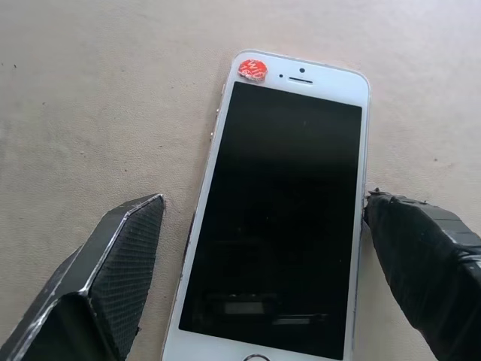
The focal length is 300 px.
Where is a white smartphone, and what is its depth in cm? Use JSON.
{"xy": [282, 211], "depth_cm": 10.2}
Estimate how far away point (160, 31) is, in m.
0.13
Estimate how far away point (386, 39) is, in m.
0.14
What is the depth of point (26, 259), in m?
0.10
